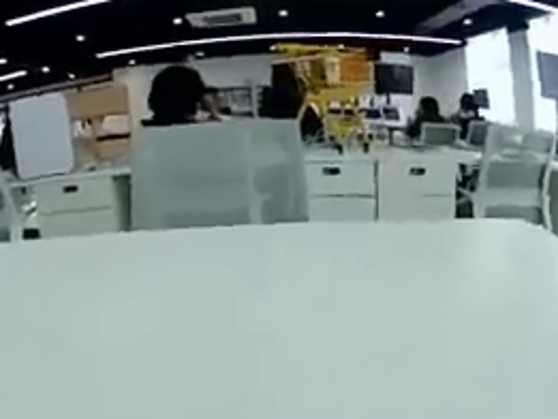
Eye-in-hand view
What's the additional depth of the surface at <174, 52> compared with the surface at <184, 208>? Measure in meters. 4.198 meters
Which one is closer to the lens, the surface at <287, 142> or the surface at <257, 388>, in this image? the surface at <257, 388>
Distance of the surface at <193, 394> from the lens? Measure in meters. 0.249 meters
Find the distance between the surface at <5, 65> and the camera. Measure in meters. 4.654 meters
